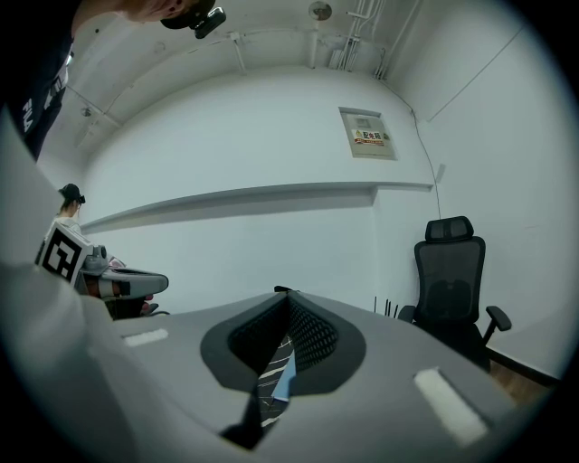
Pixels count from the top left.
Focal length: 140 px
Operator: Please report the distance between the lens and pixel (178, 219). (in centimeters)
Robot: I'd estimate 97.7 centimeters.
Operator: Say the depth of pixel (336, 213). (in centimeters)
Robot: It's 100.5 centimeters away.
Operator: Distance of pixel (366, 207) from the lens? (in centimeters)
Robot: Its depth is about 101.4 centimeters.
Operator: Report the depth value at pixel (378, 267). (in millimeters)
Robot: Estimated at 959 millimeters.
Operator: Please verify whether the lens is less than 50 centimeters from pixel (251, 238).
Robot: nope
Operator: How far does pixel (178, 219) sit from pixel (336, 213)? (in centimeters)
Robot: I get 129.9 centimeters.
